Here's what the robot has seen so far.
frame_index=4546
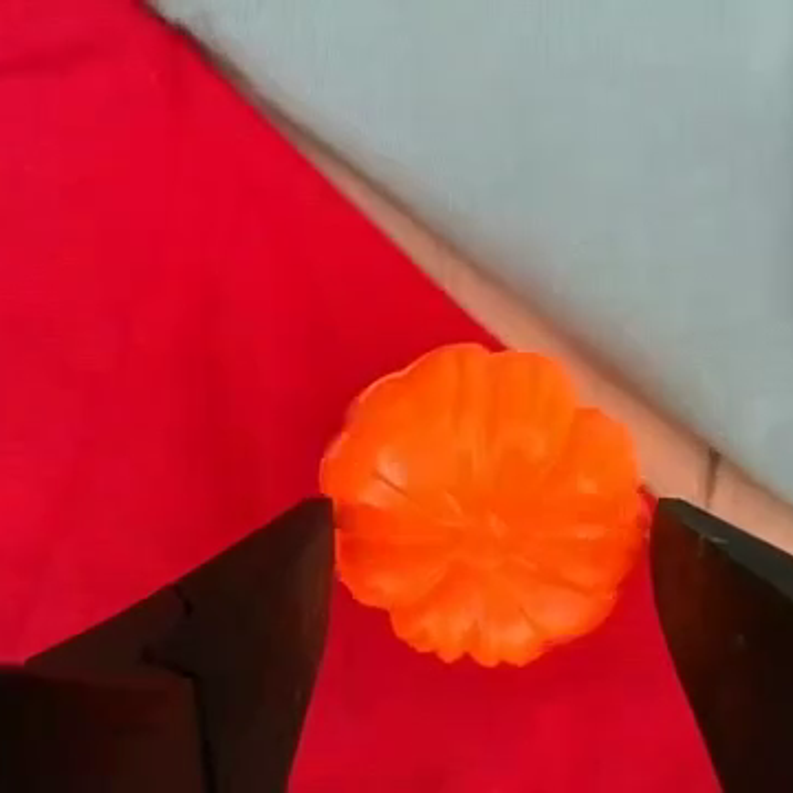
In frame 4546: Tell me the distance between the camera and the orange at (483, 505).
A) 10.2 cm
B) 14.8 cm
A)
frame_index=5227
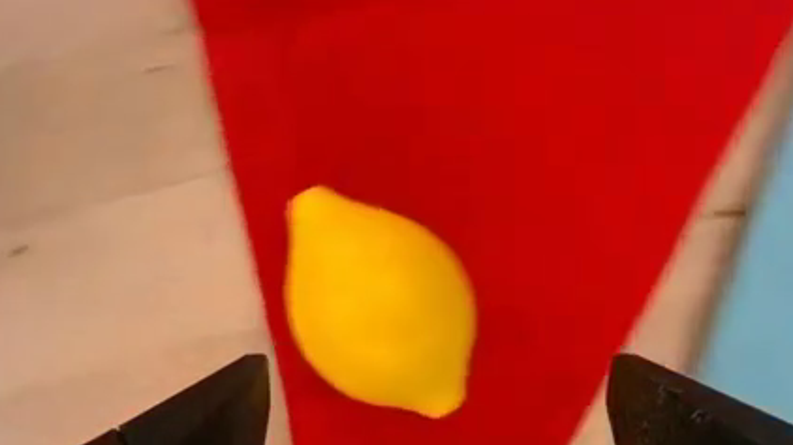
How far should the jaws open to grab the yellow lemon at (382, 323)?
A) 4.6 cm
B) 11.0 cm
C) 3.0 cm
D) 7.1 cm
A)
